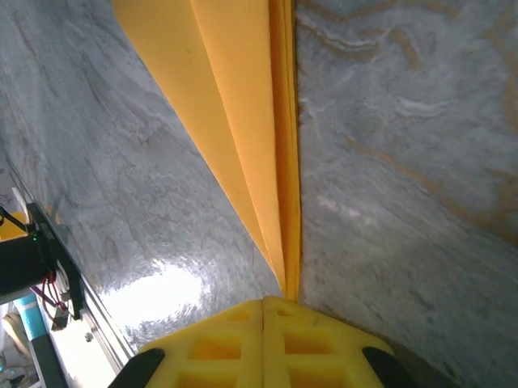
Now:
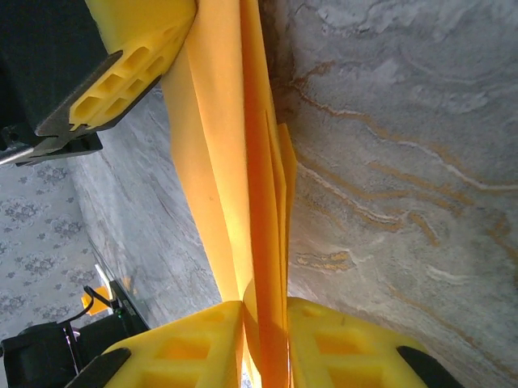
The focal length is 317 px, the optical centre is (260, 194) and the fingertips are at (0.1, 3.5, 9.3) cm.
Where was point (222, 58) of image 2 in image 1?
out of view
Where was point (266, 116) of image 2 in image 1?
out of view
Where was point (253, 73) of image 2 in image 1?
out of view
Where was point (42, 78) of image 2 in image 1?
out of view
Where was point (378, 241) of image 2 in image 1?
[345, 79]
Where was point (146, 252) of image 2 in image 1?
[70, 159]
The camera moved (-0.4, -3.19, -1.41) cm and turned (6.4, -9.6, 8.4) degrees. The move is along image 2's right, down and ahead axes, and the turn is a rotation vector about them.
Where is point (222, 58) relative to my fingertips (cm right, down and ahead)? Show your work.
Match in image 1: out of view, so can't triangulate
Estimated depth ≈ 9.3 cm
Right of the camera = (x - centre x) * depth / focal length = (222 - 260) * 9.3 / 317 = -1.1 cm
Down from the camera = (y - centre y) * depth / focal length = (58 - 194) * 9.3 / 317 = -4.0 cm
From the fingertips = (right, down, depth) - fingertips = (-1.1, -4.0, 9.3) - (0.1, 3.5, 9.3) = (-1.2, -7.5, 0.0) cm
Is that point where the fingertips would close? no
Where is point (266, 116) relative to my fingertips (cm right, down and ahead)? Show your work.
Match in image 1: out of view, so can't triangulate
Estimated depth ≈ 8.7 cm
Right of the camera = (x - centre x) * depth / focal length = (266 - 260) * 8.7 / 317 = 0.2 cm
Down from the camera = (y - centre y) * depth / focal length = (116 - 194) * 8.7 / 317 = -2.1 cm
From the fingertips = (right, down, depth) - fingertips = (0.2, -2.1, 8.7) - (0.1, 3.5, 9.3) = (0.1, -5.6, -0.6) cm
Is that point where the fingertips would close? no
